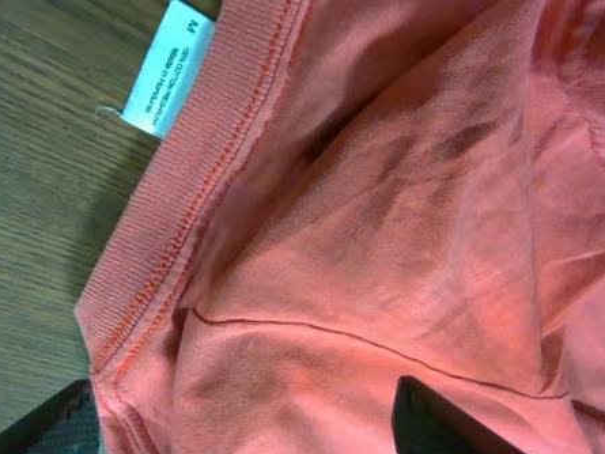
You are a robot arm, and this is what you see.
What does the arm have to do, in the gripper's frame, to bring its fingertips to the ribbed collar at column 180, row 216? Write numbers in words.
Left: one inch; up: one inch; forward: two inches.

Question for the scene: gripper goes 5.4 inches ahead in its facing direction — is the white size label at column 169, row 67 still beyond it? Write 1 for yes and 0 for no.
0

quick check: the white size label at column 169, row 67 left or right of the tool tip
Left.

